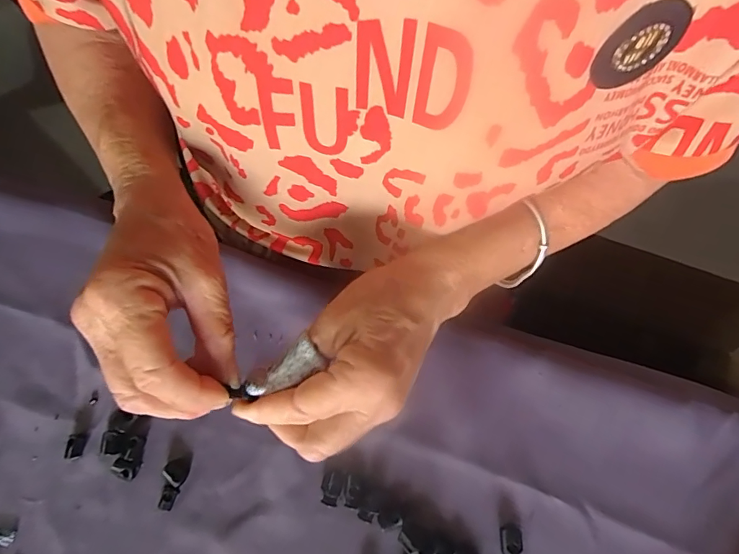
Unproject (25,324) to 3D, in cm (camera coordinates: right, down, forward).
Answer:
(-23.9, 3.3, 29.9)

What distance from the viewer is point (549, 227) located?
26.9 cm

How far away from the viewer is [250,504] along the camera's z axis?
0.906 feet

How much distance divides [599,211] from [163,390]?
257mm

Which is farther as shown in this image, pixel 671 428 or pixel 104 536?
pixel 671 428

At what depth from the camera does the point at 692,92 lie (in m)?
0.20

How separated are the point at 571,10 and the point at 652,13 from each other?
2.9 cm

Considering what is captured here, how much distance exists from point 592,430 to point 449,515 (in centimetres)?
10.7

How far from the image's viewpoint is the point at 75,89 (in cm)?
26.4

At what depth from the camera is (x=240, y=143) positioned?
232 millimetres

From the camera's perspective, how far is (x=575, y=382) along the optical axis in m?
0.31

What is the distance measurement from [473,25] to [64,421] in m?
0.32

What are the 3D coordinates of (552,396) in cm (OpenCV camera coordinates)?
(12.0, 7.9, 30.7)

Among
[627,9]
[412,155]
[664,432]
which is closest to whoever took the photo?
[627,9]

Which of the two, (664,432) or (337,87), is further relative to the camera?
(664,432)

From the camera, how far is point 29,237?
31.9 cm

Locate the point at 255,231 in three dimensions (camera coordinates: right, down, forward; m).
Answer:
(-0.089, -0.035, 0.347)

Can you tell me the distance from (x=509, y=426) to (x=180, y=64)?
281 millimetres

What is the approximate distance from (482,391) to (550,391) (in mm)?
45

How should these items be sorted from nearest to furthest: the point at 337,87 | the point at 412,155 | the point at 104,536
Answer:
the point at 337,87, the point at 412,155, the point at 104,536

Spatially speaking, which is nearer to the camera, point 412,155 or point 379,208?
point 412,155

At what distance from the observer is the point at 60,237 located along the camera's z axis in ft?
1.06

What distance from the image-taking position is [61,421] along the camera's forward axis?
28.3cm
